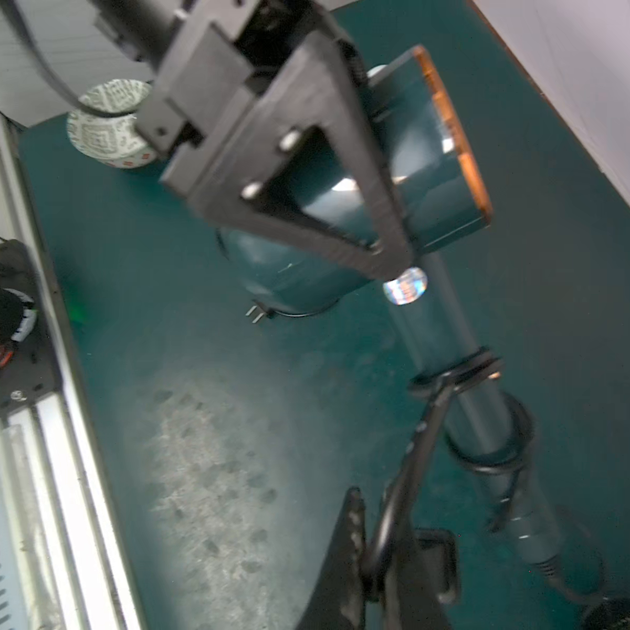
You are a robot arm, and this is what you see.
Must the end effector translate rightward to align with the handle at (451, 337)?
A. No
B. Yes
B
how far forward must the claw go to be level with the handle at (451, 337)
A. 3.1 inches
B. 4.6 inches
A
